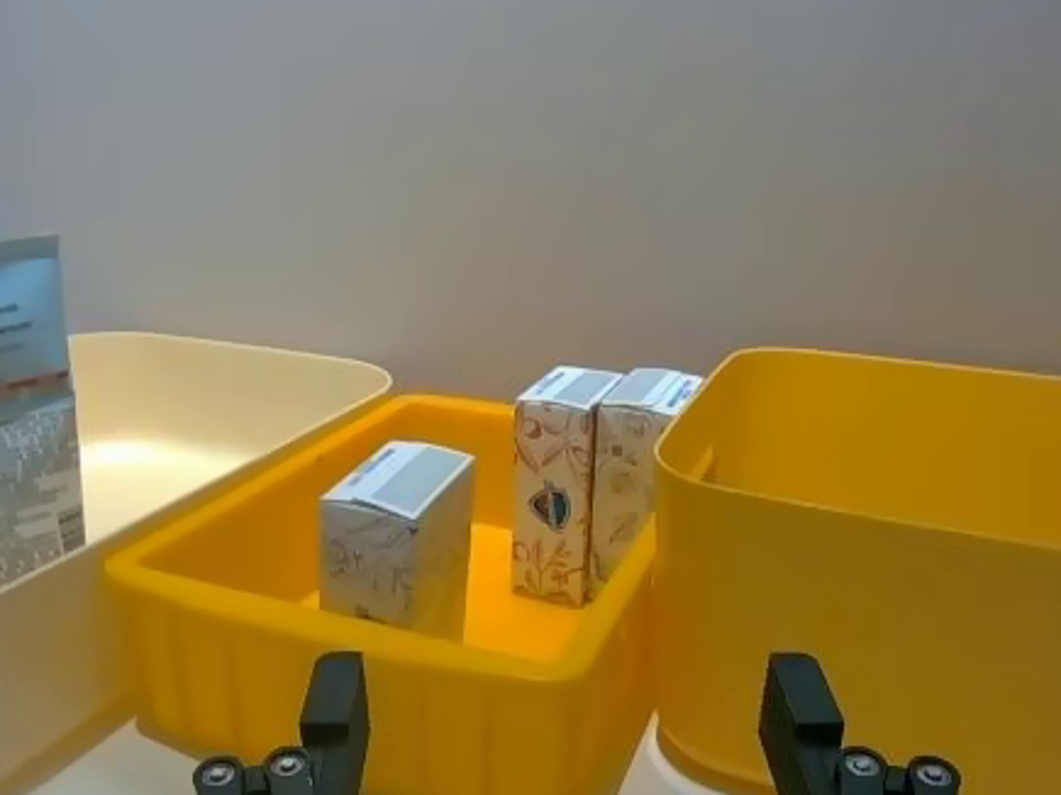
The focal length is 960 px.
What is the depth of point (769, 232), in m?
0.46
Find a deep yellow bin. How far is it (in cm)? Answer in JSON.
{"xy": [501, 730], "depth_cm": 29.4}
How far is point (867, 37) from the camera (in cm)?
41.3
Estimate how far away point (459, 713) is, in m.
0.30
